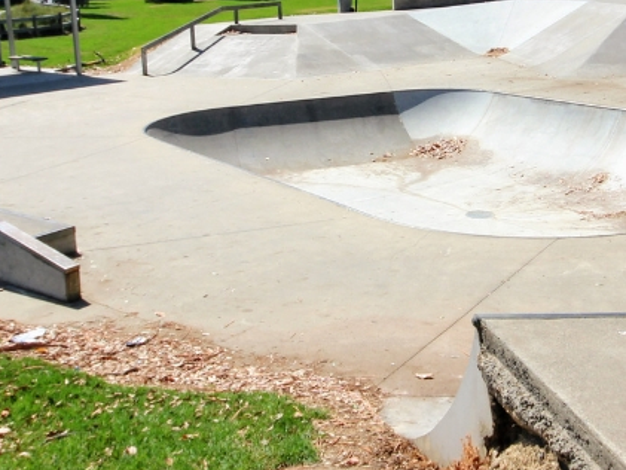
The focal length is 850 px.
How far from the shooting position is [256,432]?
5.24 metres

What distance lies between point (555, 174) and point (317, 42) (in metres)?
10.3

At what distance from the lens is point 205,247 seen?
9.26 metres

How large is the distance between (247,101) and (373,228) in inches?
321

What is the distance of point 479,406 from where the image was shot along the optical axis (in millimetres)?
4302

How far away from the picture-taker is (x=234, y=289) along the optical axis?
812 cm

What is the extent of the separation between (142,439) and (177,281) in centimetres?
328

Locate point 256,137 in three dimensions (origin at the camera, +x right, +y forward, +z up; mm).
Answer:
(-1079, 16246, 1895)

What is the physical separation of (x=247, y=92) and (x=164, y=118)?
2930 mm

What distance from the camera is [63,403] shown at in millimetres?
5761

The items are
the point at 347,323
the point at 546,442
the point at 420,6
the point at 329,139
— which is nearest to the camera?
the point at 546,442

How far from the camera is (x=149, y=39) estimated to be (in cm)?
3100

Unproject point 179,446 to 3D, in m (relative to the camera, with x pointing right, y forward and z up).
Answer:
(-0.75, 5.09, -1.17)

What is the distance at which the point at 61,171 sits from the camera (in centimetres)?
1251

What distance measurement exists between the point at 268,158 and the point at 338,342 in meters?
9.29

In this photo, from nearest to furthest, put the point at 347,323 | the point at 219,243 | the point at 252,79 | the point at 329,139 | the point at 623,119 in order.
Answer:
the point at 347,323
the point at 219,243
the point at 623,119
the point at 329,139
the point at 252,79

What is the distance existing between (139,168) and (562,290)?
7102mm

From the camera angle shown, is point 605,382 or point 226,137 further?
point 226,137

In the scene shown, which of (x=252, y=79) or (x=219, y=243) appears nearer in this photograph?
(x=219, y=243)

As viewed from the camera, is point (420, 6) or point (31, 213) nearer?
point (31, 213)

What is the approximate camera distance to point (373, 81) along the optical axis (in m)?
19.3

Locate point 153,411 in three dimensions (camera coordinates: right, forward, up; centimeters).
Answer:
(-100, 561, -108)

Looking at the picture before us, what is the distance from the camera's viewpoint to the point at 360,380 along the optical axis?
619cm
